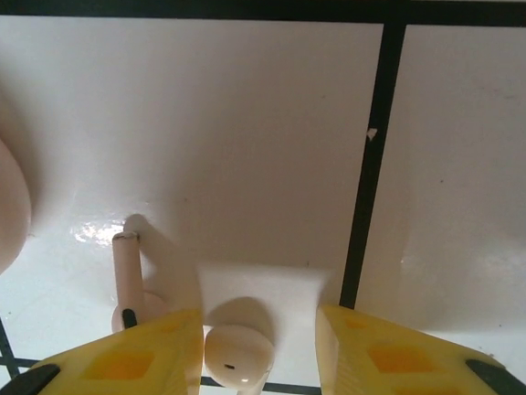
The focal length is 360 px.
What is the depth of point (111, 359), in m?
0.070
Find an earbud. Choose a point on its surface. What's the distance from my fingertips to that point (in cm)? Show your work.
Where the fingertips would meet: pixel (257, 326), depth ≈ 9.3 cm
Earbud: pixel (238, 353), depth ≈ 9.1 cm
Forward = object depth − fingertip depth = 9.1 − 9.3 = -0.2 cm
Right of the fingertips ≈ -0.5 cm
Down from the fingertips ≈ 0.6 cm
Total distance = √(forward² + right² + down²) = √((-0.2)² + (-0.5)² + 0.6²) = 0.8 cm
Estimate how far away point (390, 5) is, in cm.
6.3
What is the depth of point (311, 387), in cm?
10.5
